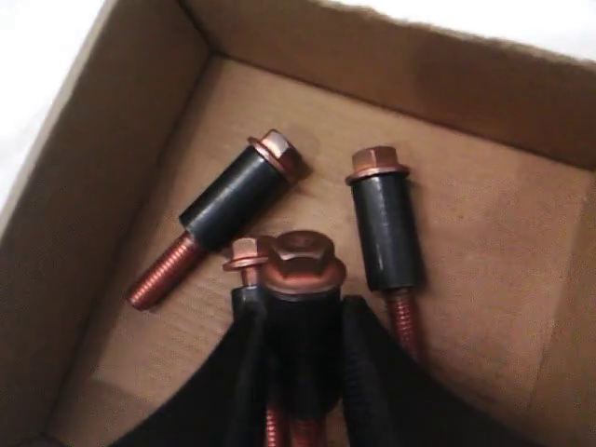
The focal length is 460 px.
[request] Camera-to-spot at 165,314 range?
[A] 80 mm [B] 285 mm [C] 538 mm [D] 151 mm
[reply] D
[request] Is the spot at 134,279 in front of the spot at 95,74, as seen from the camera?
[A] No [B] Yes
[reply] A
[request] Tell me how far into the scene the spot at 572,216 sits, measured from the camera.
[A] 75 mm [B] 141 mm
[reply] B
